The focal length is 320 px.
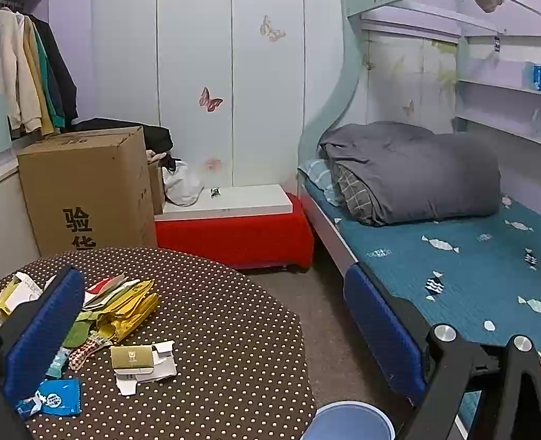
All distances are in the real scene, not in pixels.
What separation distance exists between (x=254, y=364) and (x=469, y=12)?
2.322 m

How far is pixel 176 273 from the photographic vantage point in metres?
0.551

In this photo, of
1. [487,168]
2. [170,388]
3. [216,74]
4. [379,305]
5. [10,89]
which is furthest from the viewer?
[216,74]

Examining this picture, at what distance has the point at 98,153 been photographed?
3.072ft

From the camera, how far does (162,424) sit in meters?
0.286

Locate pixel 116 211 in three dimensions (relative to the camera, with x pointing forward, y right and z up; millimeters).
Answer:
(1053, -543, 21)

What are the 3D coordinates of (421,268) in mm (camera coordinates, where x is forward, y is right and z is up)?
(1037, 534, -183)

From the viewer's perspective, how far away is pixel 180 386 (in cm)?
33.8

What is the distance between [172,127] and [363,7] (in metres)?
1.196

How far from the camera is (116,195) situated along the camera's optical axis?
3.370ft

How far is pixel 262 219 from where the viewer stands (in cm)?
156.8

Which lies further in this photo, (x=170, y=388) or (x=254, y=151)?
(x=254, y=151)

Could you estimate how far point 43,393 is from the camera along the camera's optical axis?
273 mm

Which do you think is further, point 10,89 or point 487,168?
point 487,168

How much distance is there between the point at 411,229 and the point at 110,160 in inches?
47.47

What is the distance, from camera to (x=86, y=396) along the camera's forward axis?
29.7 cm

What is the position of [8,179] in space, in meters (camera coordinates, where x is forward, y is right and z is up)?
(0.867, -0.926, 0.114)

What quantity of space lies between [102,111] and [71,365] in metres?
1.558

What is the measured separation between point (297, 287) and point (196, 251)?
0.546 metres

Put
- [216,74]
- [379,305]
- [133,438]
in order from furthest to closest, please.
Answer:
[216,74]
[133,438]
[379,305]

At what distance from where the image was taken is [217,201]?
163.1 cm

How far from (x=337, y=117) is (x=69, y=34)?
5.095ft

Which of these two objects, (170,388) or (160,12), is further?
(160,12)
